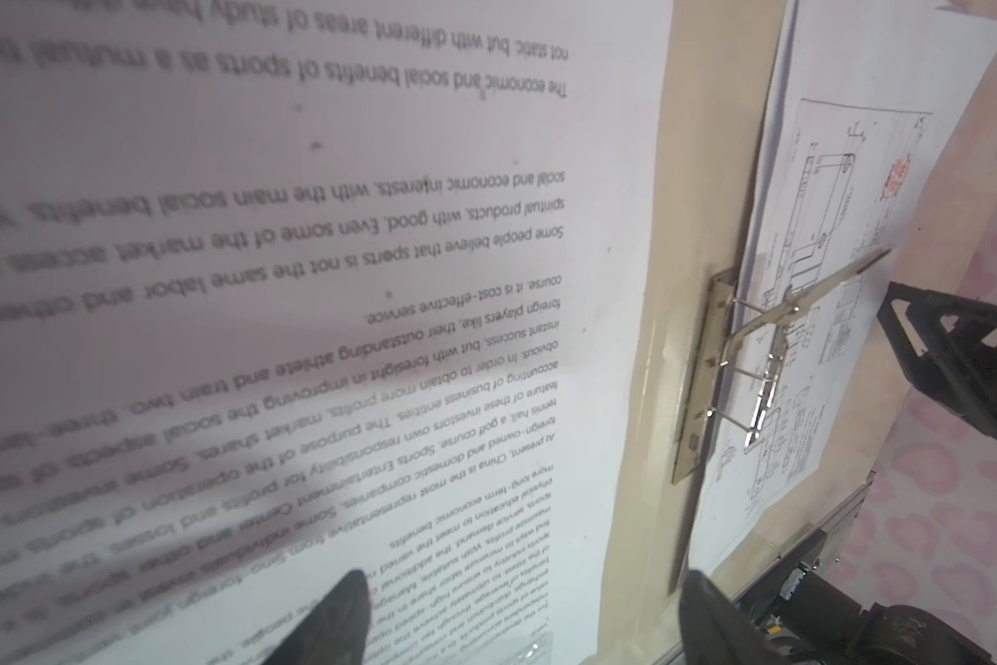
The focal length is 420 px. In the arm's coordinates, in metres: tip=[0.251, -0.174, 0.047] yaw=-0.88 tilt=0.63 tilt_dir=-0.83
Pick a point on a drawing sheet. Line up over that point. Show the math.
Drawing sheet: at (887, 57)
Where the gripper would land: (441, 493)
Offset right in the picture ≈ 0.231 m
Offset up in the picture ≈ 0.121 m
Picture right, in the arm's axes = (cos(yaw), sin(yaw)) = (cos(-0.88), sin(-0.88)) = (0.637, -0.771)
Picture up, in the arm's axes = (-sin(yaw), cos(yaw)) = (0.771, 0.637)
Move = offset right × picture right + offset up × picture up = 0.231 × (0.637, -0.771) + 0.121 × (0.771, 0.637) = (0.240, -0.101) m
Target = tip + move = (0.251, -0.174) + (0.240, -0.101) = (0.491, -0.275) m
Distance to move = √(0.240² + (-0.101)²) = 0.260 m
Lined up before the move (within 0.02 m)? 0.260 ≥ 0.02, so no
